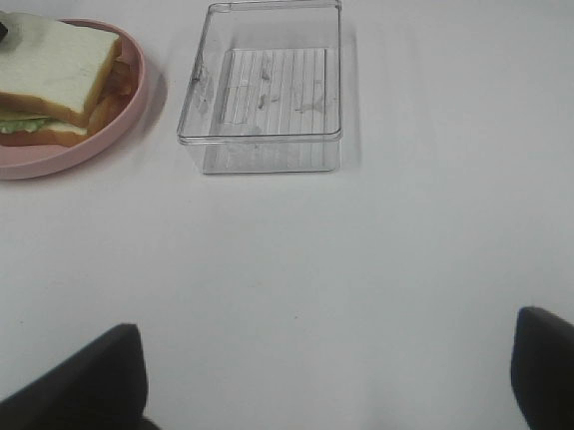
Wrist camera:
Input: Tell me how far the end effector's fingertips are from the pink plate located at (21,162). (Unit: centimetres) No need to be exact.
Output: I'd put it at 43 cm.
